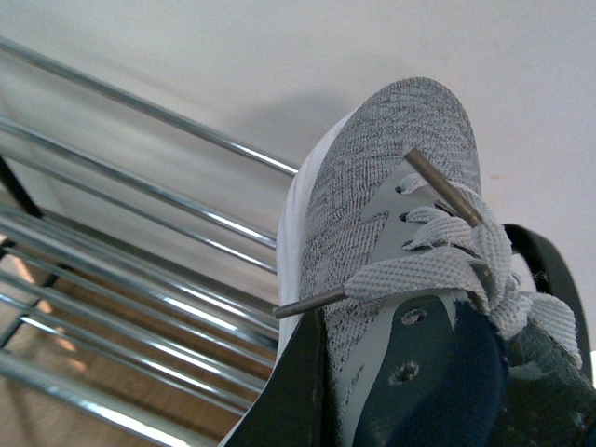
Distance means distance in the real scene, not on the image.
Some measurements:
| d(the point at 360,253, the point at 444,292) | 2.7 cm |
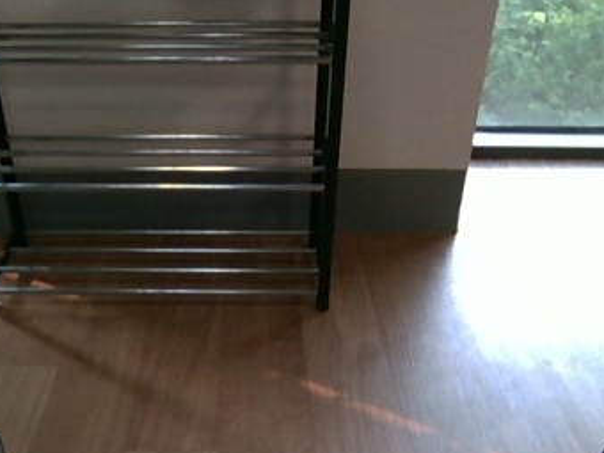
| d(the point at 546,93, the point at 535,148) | 11.9 cm |
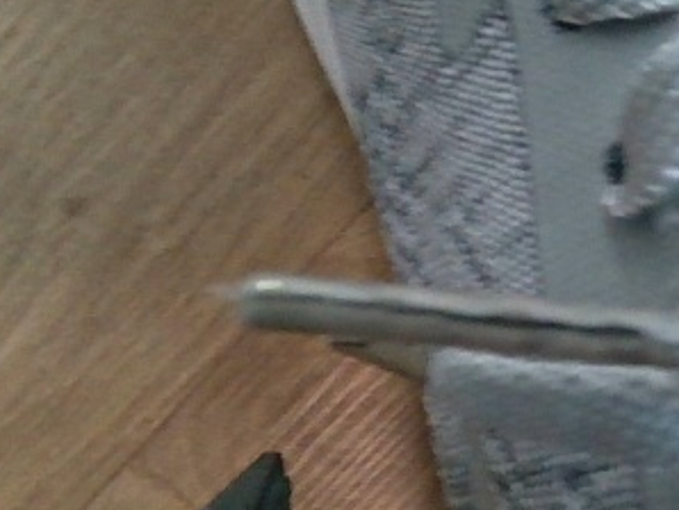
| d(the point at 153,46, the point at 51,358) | 5.1 cm |
